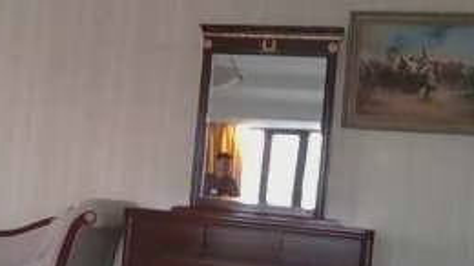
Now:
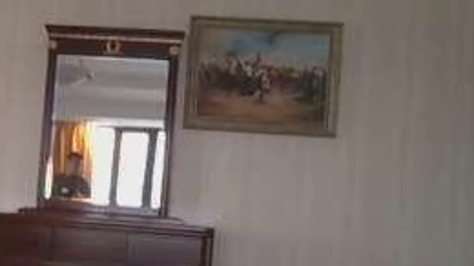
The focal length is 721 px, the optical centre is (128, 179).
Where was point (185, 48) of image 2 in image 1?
[344, 44]
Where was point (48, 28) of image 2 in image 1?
[203, 27]
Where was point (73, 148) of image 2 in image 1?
[223, 149]
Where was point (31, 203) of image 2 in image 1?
[185, 201]
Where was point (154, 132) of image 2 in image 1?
[305, 133]
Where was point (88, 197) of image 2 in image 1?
[238, 197]
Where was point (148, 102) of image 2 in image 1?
[303, 102]
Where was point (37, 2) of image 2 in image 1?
[192, 2]
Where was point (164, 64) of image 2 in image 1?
[322, 62]
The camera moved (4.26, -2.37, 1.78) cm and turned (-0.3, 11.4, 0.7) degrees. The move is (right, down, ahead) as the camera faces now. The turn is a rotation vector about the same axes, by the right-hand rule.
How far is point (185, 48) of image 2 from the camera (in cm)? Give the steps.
Same point in image 1: (344, 44)
Lens distortion: small
Corrected for the turn = (344, 44) rotated by (0.3, -11.4, -0.7) degrees = (193, 44)
Disparity in x = 193 − 185 = 8 px, too small to triangulate
Estimated depth ≈ 366.4 cm
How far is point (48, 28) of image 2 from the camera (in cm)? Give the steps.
Same point in image 1: (203, 27)
Lens distortion: small
Corrected for the turn = (203, 27) rotated by (0.3, -11.4, -0.7) degrees = (57, 23)
Disparity in x = 57 − 48 = 9 px, too small to triangulate
Estimated depth ≈ 362.3 cm
